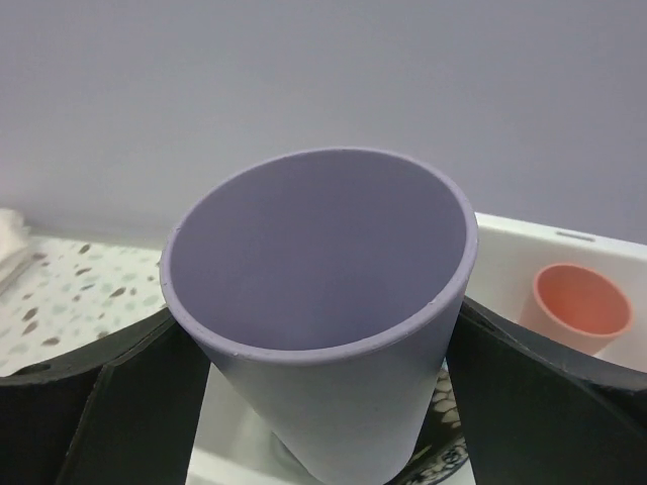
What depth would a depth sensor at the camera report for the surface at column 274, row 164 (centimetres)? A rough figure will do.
~14 centimetres.
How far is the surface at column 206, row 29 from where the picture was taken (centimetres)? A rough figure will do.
~39 centimetres.
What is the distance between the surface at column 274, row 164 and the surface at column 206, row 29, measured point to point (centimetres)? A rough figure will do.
~34 centimetres.
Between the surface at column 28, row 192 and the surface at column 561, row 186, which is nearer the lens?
The surface at column 561, row 186.
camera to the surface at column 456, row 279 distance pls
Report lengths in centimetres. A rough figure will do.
~8 centimetres.
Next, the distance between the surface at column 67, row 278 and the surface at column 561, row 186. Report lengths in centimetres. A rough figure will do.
~65 centimetres.
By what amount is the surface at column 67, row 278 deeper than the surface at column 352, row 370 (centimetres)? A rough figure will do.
~46 centimetres.
